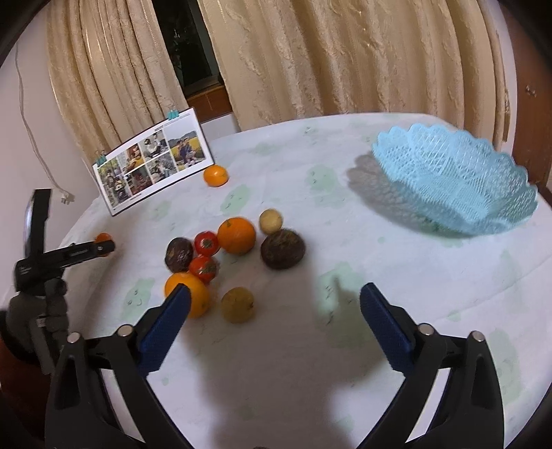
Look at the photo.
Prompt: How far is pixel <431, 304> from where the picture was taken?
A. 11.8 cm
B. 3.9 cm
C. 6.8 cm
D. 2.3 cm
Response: A. 11.8 cm

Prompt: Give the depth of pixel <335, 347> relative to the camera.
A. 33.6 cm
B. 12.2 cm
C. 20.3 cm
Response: B. 12.2 cm

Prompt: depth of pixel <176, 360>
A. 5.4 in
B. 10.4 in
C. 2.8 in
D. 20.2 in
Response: A. 5.4 in

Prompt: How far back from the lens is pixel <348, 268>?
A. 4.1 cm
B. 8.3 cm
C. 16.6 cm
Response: C. 16.6 cm

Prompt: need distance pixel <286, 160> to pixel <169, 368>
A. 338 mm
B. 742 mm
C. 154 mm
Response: A. 338 mm

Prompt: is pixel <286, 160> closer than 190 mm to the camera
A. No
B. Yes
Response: A. No

